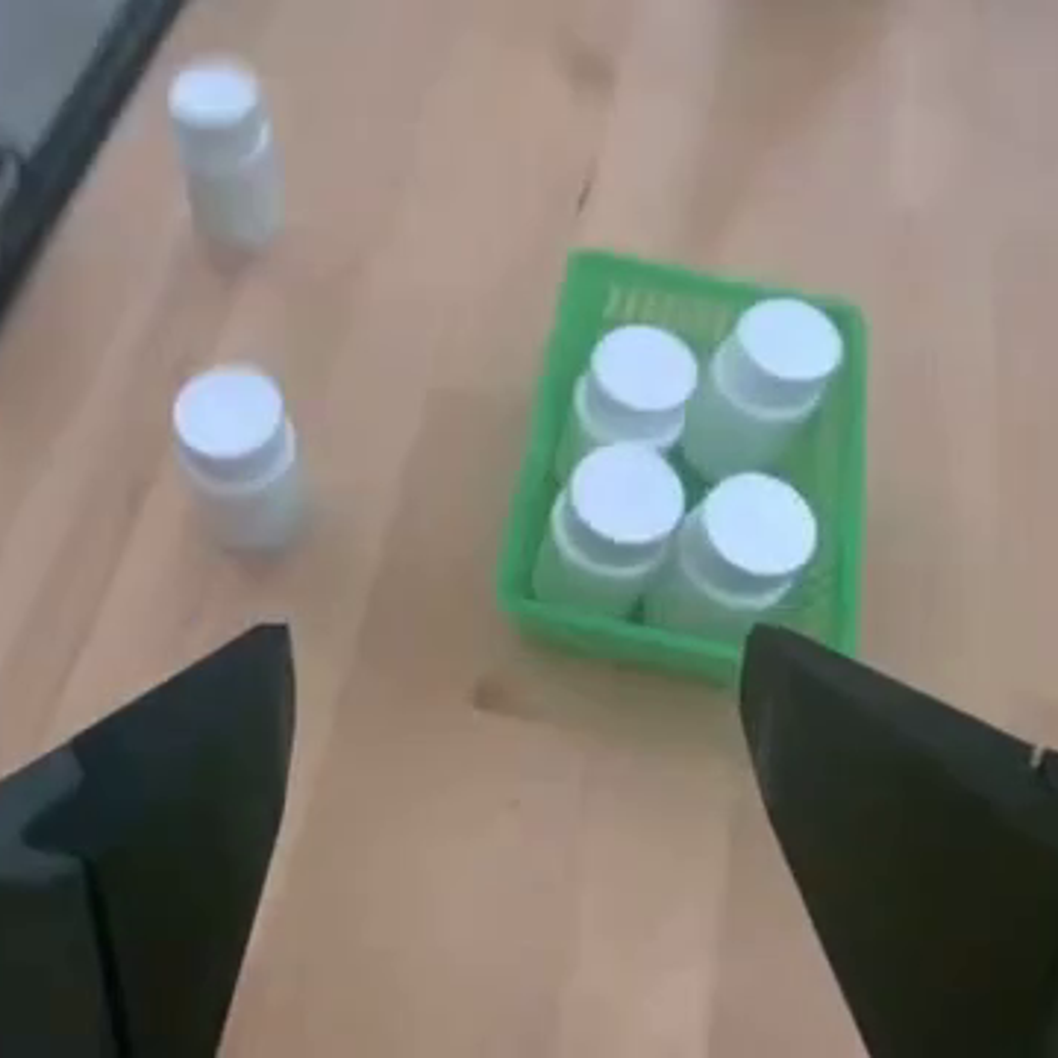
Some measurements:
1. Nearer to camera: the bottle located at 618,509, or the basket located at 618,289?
The bottle is in front.
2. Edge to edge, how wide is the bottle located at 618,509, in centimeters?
I'd put it at 3.6cm.
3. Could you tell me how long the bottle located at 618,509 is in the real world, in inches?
My estimate is 2.2in.
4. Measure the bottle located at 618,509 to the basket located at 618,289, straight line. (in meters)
Best guess: 0.115m.
